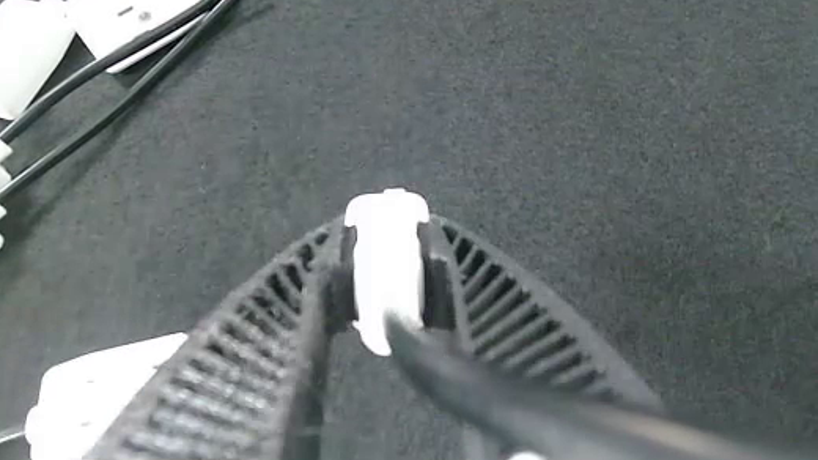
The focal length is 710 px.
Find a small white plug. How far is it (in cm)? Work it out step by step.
Pixel: (384, 290)
Opposite edges: (353, 275), (423, 268)
Apparent size = √((423 - 353)² + (275 - 268)²) = 70 px
Real size ≈ 1.2 cm
Depth = focal length × real size / apparent size = 710 × 1.2 / 70 = 12.2 cm
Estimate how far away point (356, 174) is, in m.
0.245
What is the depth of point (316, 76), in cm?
27.2
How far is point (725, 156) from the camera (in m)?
0.223
